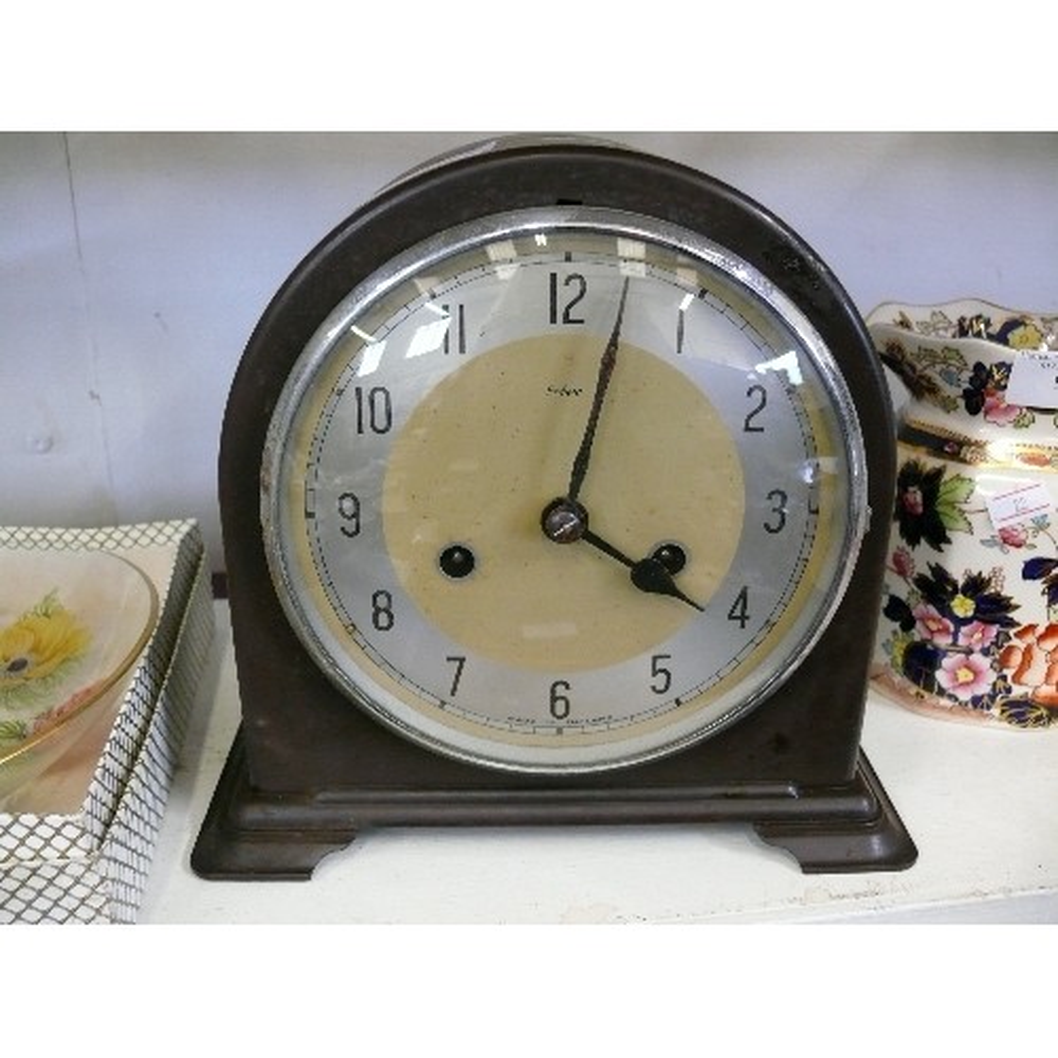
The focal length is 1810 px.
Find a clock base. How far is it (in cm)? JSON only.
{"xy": [343, 815], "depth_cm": 57.7}
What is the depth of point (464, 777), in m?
0.579
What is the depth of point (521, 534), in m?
0.547
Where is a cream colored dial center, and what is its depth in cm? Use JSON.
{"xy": [527, 466], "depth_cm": 53.9}
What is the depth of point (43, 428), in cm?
73.6
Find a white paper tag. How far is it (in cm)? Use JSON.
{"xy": [1018, 504], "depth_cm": 61.7}
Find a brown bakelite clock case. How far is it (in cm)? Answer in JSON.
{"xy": [555, 519], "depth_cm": 53.5}
